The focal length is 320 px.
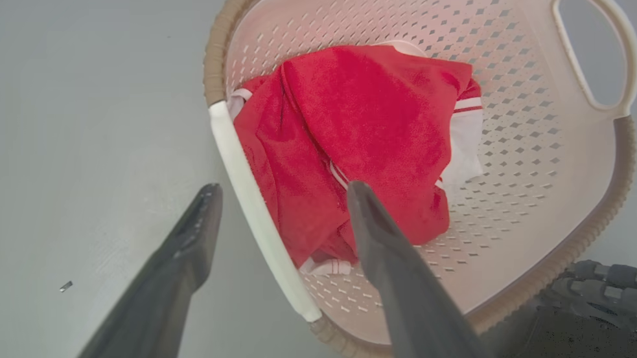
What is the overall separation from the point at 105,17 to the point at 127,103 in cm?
9.0

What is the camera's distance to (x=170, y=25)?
30.9 cm

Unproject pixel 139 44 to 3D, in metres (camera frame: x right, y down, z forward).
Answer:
(-0.181, -0.137, 0.300)

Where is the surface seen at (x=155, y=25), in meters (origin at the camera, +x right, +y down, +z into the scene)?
(-0.167, -0.158, 0.305)

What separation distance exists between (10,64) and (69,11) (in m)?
0.075

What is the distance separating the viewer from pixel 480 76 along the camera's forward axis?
319 millimetres

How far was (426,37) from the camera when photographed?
0.318 metres

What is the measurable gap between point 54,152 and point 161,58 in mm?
136

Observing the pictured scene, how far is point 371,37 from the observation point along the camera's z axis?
0.991ft

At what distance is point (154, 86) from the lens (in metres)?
0.304

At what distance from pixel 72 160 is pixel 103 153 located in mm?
27

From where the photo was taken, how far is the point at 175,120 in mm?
307

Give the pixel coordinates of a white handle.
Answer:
(260, 213)

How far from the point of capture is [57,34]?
277 mm

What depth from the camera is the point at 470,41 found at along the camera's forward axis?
0.307m
